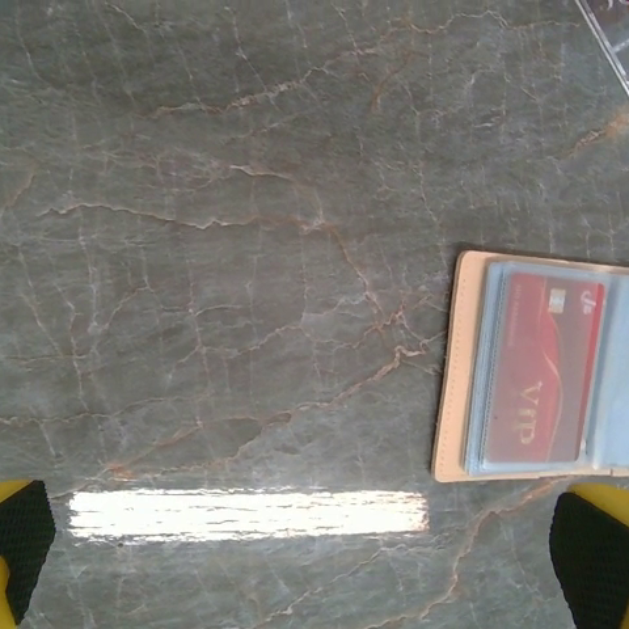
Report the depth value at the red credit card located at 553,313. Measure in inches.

9.2 in

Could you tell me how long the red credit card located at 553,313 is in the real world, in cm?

8.6 cm

